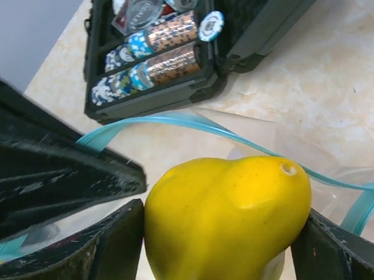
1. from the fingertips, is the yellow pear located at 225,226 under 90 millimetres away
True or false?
true
